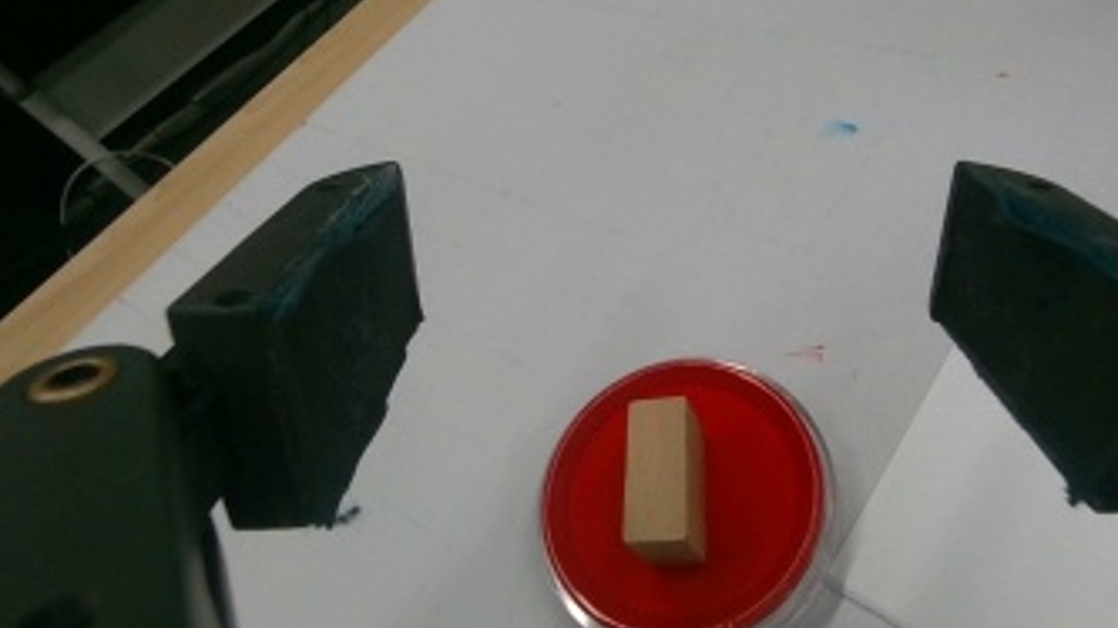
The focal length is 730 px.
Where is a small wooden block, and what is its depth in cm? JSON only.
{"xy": [669, 475], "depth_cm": 16.9}
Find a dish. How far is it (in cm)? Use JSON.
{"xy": [767, 535], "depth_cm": 17.9}
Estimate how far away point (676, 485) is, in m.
0.17
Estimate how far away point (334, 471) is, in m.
0.08
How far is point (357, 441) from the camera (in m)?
0.09
